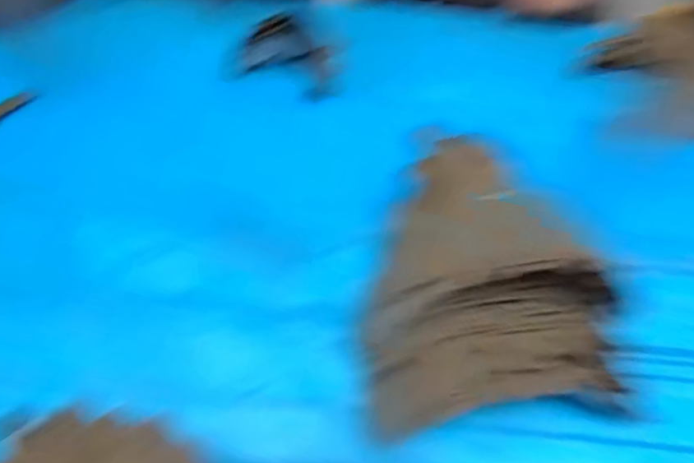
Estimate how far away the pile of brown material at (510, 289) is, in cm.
41.2
